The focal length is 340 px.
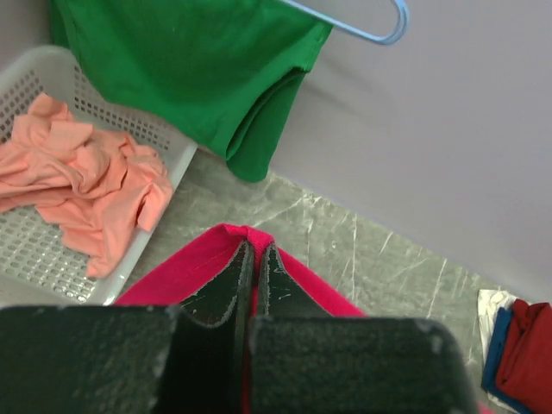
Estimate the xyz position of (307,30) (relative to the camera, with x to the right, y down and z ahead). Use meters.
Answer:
(0.031, -0.172, 0.323)

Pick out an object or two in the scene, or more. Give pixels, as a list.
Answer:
- blue hanger [372,37]

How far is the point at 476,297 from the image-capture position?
29.19 inches

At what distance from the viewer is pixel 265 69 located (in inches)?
14.54

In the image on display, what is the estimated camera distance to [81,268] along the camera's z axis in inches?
18.69

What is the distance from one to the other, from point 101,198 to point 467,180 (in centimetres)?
57.2

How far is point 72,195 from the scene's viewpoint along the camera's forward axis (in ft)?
1.597

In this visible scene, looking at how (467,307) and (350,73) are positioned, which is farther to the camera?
(467,307)

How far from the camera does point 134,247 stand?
418 mm

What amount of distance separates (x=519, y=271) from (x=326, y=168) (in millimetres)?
489

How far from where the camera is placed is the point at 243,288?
0.093m

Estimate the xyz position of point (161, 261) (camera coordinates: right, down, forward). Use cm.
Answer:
(-17.5, 8.1, 52.2)

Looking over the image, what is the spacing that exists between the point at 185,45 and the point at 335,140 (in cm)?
27.7

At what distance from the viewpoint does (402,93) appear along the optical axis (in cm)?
44.8

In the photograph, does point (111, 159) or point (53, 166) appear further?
point (111, 159)

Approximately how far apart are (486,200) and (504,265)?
236 millimetres

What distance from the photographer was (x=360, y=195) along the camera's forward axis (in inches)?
25.91

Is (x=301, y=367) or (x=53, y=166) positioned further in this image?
(x=53, y=166)
